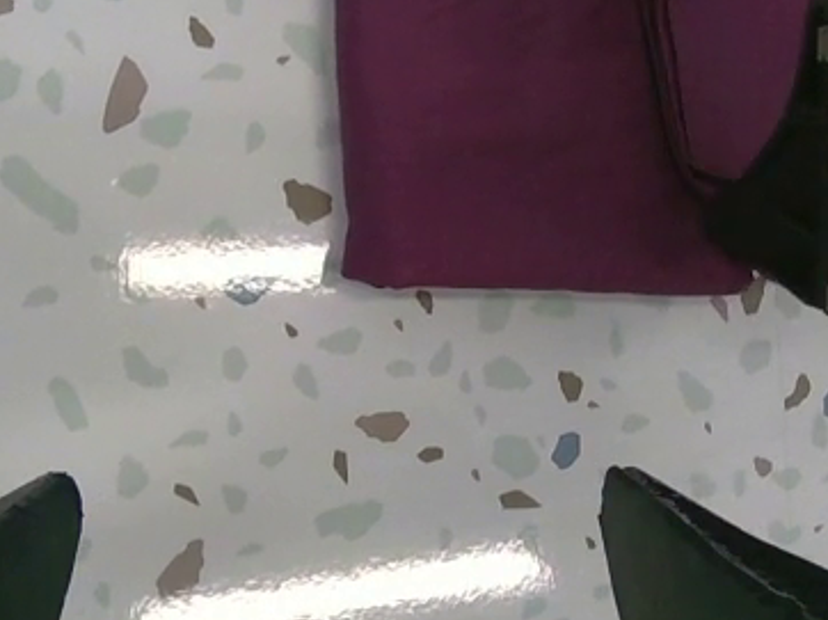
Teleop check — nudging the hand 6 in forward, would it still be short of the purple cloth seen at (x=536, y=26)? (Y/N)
Y

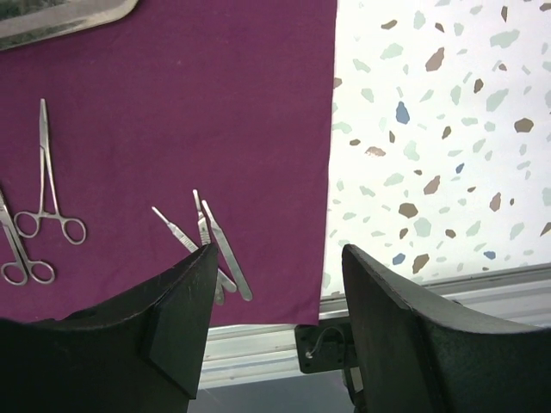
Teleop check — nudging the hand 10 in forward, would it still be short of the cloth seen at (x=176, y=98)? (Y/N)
N

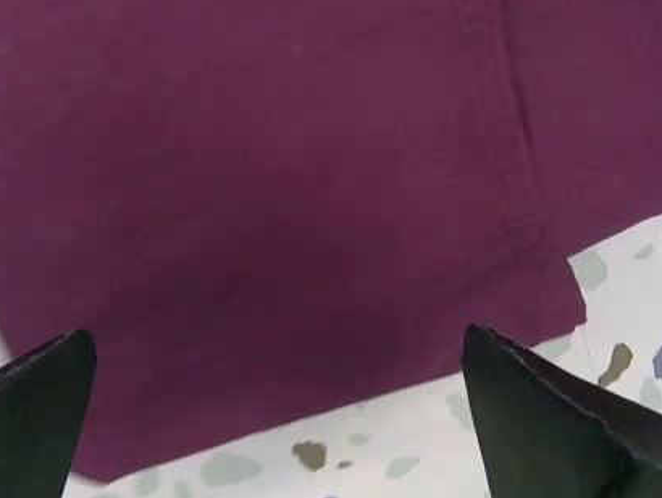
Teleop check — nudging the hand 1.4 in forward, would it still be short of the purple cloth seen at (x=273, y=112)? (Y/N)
Y

